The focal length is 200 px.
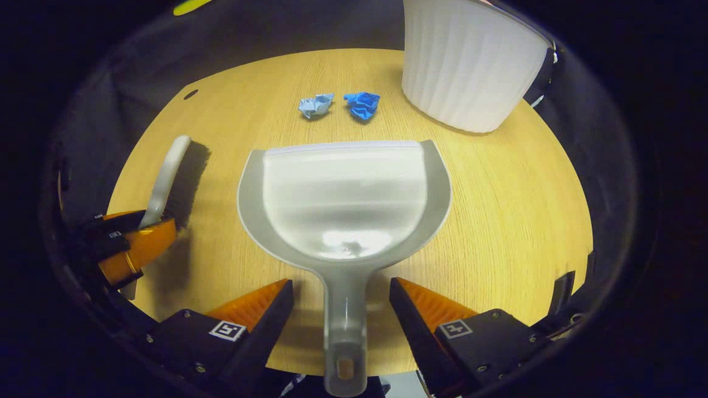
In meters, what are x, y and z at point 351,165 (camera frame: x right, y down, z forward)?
(-0.002, -0.039, 0.199)

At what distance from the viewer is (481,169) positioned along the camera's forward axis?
0.212 meters

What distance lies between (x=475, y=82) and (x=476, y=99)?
0.028 metres

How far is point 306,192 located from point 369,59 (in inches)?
15.42

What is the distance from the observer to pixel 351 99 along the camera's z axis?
0.761ft

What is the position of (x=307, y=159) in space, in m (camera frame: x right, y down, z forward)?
(-0.049, -0.048, 0.201)

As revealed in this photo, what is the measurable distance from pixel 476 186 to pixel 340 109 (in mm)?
217

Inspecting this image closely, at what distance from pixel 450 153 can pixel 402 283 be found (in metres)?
0.184

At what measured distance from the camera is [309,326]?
0.146m

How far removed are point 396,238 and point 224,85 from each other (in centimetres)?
52.9

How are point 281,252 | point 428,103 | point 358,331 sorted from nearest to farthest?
1. point 358,331
2. point 281,252
3. point 428,103

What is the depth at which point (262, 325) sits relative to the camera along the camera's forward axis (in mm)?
75

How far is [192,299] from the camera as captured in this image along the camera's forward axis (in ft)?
0.480

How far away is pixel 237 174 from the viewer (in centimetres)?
21.6

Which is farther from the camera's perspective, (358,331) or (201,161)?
(201,161)

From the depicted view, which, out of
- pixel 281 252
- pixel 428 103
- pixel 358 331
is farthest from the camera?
pixel 428 103

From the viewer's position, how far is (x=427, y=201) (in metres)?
0.184

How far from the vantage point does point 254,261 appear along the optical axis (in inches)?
6.83

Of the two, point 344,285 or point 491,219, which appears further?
point 491,219

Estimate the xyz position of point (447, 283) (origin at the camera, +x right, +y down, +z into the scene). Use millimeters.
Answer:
(93, 93, 160)

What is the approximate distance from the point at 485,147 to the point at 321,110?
23.9 cm

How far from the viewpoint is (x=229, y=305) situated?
0.086 meters

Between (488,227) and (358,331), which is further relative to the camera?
(488,227)
